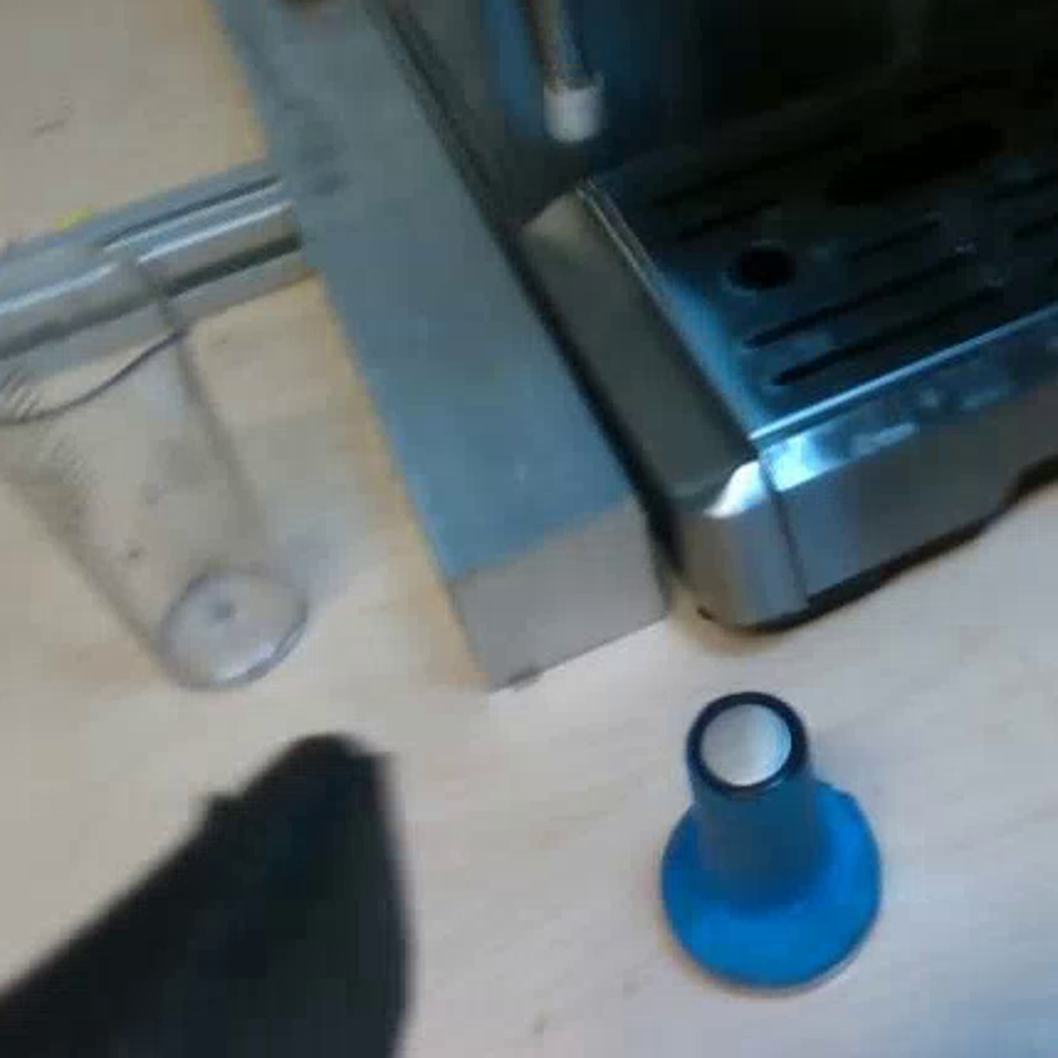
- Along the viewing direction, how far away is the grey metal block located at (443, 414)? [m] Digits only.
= 0.388
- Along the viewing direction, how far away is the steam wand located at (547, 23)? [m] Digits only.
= 0.389
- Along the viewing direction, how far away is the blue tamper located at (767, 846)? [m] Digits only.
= 0.304
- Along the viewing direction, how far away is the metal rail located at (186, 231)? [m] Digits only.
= 0.485
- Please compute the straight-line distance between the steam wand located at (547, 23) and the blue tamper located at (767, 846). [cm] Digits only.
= 21.9
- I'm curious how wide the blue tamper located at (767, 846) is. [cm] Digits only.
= 4.7
